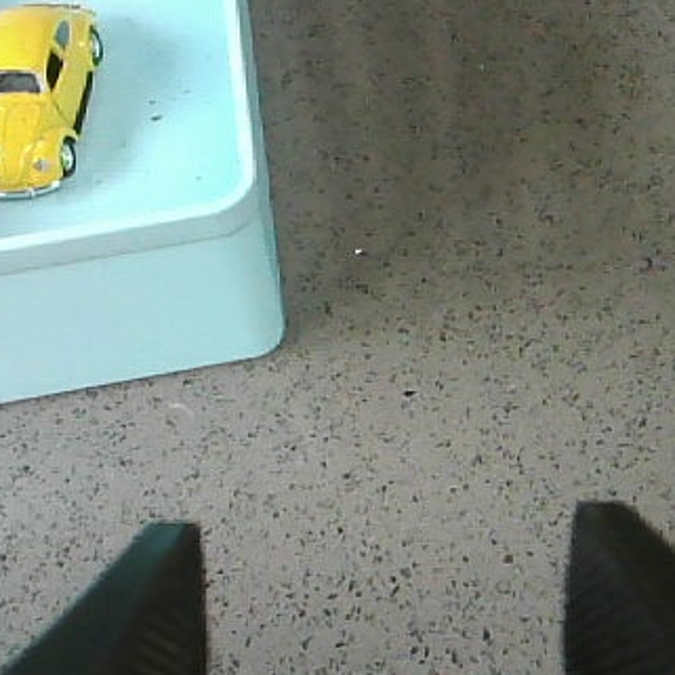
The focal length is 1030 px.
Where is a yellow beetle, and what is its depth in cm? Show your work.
Position in the image: (36, 51)
Opposite edges: (14, 195), (45, 4)
Apparent size = √((45 − 14)² + (195 − 4)²) = 193 px
Actual size ≈ 8.9 cm
Depth = focal length × actual size / apparent size = 1030 × 8.9 / 193 = 47.5 cm
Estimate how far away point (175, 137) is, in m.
0.471
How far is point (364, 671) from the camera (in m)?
0.338
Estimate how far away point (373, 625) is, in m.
0.346
